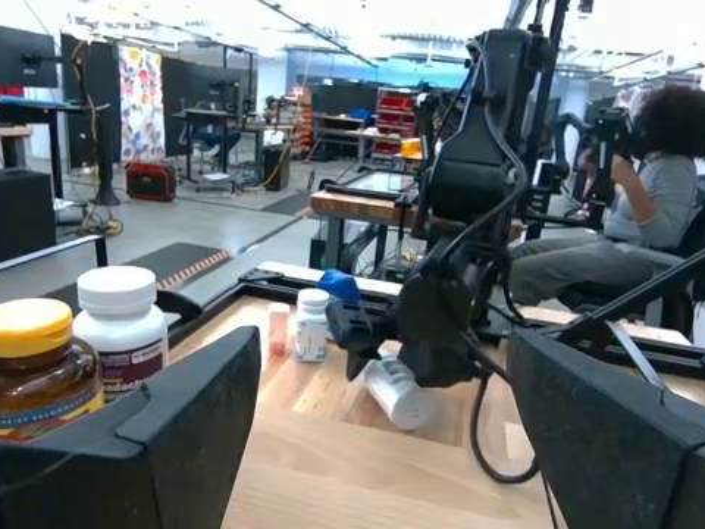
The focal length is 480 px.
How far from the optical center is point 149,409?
0.066 meters

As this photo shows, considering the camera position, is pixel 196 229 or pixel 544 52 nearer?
pixel 544 52

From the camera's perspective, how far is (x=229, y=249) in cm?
359.0

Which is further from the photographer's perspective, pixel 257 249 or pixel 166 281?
pixel 257 249

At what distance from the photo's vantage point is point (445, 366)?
1.486ft

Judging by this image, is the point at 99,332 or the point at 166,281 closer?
the point at 99,332

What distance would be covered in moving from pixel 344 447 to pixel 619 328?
0.491 meters

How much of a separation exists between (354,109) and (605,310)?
4672mm

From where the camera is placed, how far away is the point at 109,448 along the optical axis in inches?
2.20

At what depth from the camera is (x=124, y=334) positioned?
32.6cm

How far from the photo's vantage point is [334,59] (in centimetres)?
495.3

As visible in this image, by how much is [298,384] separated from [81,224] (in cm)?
384.8

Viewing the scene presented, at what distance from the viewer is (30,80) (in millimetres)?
3559

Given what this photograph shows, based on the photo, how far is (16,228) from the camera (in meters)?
2.845

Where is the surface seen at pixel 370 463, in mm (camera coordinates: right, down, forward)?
(14, 154, 367)

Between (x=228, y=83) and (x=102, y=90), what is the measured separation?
128.4 cm

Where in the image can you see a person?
[657, 177]

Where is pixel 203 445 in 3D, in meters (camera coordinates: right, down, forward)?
(-0.023, 0.028, 0.073)
